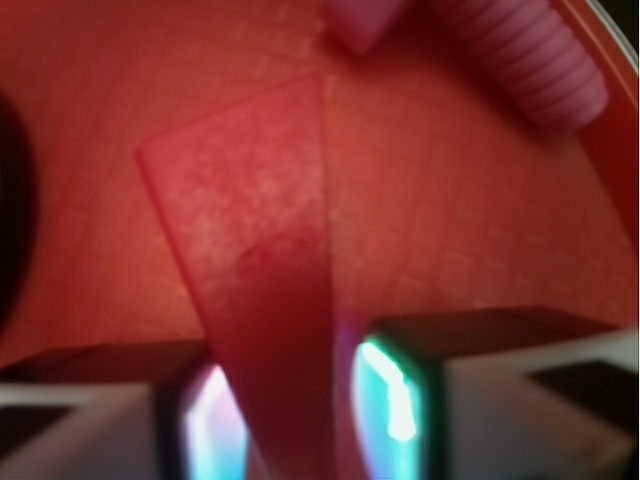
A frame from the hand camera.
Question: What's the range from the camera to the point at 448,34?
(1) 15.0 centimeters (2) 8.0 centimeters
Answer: (2)

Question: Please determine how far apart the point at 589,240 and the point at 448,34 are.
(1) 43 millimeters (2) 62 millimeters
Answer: (2)

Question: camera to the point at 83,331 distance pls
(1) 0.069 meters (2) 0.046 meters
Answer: (1)

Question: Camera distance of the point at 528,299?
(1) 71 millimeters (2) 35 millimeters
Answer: (1)

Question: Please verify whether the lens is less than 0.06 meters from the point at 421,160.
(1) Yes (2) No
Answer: (2)

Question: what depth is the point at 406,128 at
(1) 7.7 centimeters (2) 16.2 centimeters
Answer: (1)

